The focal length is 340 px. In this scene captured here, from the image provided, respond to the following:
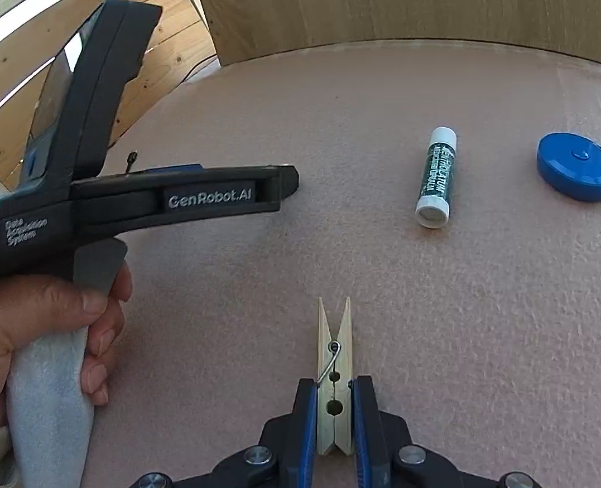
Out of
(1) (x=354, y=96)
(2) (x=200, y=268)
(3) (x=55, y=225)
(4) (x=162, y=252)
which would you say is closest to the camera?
(3) (x=55, y=225)

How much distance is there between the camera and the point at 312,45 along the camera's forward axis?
42.2 cm

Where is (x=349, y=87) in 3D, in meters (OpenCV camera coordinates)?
(0.040, -0.145, 0.289)

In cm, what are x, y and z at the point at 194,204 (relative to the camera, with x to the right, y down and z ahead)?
(-4.3, -1.7, 13.6)

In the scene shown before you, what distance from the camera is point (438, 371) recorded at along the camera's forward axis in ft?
0.368

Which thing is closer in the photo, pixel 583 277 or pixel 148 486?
pixel 148 486

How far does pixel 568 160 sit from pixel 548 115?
76 millimetres

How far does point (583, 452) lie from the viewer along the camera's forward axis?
0.070 m

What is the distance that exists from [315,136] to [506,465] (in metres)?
0.231

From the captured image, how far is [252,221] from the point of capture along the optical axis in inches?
8.04

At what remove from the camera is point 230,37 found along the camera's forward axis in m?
0.471

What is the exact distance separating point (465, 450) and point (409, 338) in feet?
0.160

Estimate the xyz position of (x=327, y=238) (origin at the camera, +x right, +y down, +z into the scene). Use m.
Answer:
(0.014, -0.003, 0.174)

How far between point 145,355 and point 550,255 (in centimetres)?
20.9

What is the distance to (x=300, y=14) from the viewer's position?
397 mm

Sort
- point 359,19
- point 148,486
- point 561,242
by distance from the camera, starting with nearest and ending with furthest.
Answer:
point 148,486, point 561,242, point 359,19

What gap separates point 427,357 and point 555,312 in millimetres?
57

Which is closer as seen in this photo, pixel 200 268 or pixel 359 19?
pixel 200 268

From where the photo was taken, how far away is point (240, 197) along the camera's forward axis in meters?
0.153

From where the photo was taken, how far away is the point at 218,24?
46.3 cm

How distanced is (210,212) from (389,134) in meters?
0.136

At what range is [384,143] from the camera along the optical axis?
0.212m

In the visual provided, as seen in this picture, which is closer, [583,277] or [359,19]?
[583,277]
